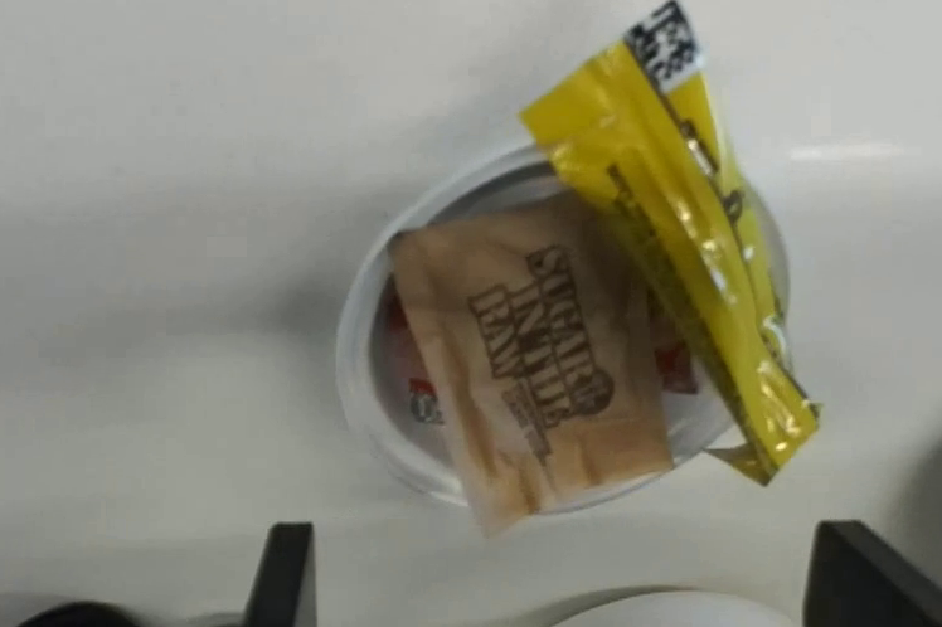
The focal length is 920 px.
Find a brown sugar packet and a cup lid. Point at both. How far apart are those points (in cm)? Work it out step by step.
Brown sugar packet: at (540, 354), depth ≈ 17.7 cm
Cup lid: at (358, 354), depth ≈ 20.0 cm
Gap in the image plane ≈ 3.6 cm
Depth gap = 20.0 - 17.7 = 2.3 cm
Total distance = √(gap in the image plane² + depth gap²) = √(3.6² + 2.3²) = 4.3 cm
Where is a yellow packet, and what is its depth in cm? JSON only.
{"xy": [678, 247], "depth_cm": 16.1}
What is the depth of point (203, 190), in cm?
17.6
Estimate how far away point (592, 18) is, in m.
0.164
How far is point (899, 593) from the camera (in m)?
0.131
